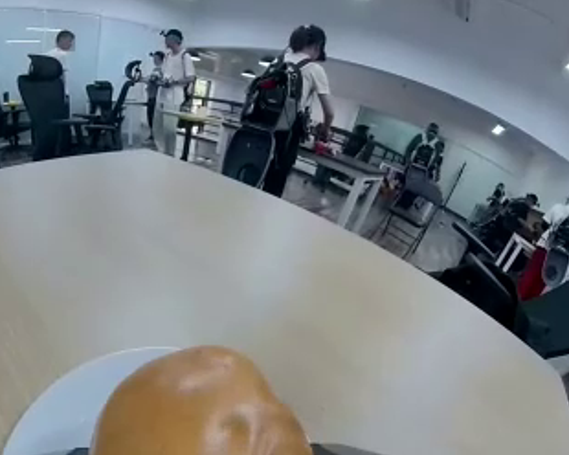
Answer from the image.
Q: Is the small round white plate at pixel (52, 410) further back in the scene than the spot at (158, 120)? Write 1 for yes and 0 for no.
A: 0
